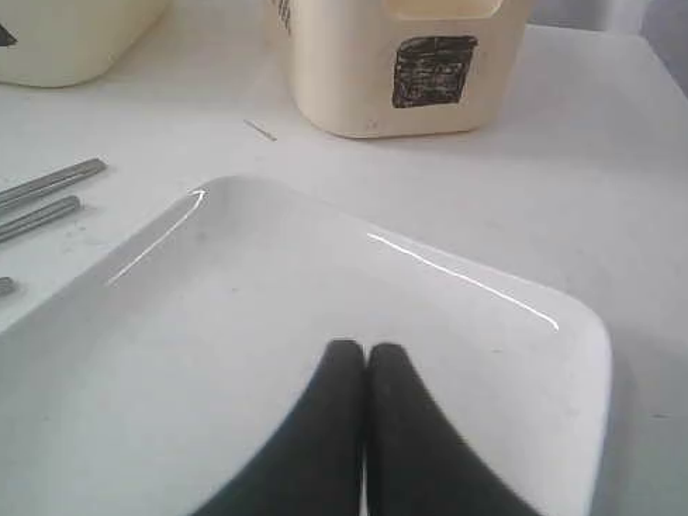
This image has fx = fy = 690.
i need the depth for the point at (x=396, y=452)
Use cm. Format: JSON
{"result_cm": 8.2}

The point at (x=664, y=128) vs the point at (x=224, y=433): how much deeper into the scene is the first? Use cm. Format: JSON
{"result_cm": 23.2}

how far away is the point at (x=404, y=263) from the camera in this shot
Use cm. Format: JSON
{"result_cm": 39.0}

